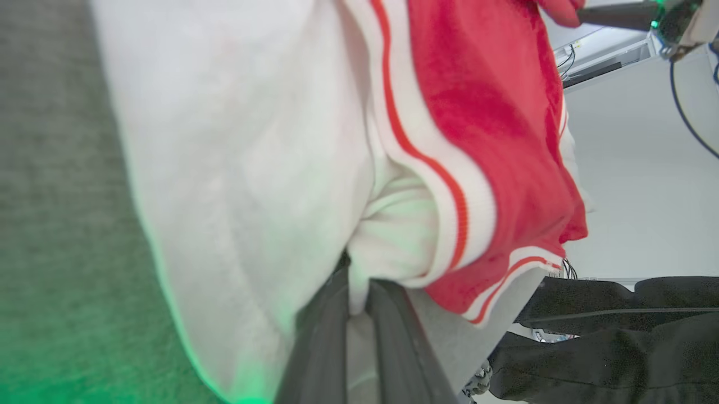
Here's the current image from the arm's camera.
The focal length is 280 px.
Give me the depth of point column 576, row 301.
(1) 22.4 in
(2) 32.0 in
2
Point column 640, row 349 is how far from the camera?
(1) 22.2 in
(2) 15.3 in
1
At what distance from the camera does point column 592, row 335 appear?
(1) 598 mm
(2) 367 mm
1
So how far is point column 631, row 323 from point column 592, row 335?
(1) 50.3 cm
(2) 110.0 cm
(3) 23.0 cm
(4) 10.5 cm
3
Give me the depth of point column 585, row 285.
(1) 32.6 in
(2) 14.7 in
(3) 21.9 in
1
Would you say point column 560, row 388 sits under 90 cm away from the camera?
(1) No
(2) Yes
2
